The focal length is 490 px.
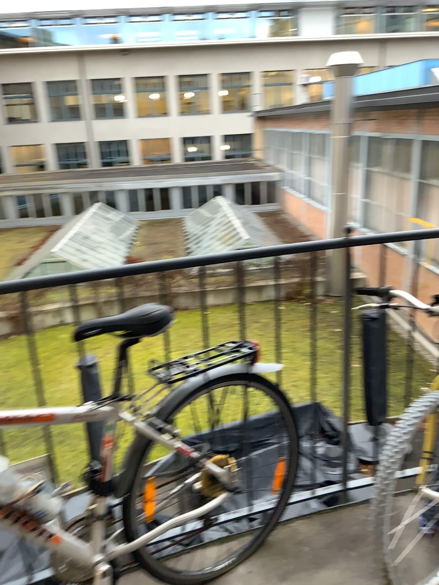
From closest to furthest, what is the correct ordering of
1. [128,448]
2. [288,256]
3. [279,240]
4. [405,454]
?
1. [128,448]
2. [288,256]
3. [279,240]
4. [405,454]

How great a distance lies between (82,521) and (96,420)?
0.31m

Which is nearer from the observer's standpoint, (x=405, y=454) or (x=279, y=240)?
(x=279, y=240)

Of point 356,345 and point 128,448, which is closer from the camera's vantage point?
point 128,448

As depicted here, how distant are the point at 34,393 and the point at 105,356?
0.64ft

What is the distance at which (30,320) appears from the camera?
1.32 meters

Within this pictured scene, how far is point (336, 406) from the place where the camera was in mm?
1772

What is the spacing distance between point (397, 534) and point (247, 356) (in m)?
0.76

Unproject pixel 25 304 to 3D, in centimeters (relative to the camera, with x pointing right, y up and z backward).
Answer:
(-52, -5, -132)

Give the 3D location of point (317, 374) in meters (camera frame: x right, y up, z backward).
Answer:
(0.35, -0.31, -1.71)

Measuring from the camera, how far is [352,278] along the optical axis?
1650 mm

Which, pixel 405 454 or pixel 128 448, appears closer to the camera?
pixel 128 448

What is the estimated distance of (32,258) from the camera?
1.40 meters

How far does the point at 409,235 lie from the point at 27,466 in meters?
1.40

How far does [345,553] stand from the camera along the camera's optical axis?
1.62 metres

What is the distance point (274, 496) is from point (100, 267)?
3.55 feet

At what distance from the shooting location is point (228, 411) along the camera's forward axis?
1634 mm

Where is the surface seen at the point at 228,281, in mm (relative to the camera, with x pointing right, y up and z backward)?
(32, 16, -1538)

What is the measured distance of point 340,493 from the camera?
185 cm

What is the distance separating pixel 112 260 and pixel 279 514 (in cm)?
110

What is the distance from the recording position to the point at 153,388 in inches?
55.6

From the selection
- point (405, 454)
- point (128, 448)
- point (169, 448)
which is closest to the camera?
point (128, 448)

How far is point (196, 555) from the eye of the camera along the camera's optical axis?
165 cm
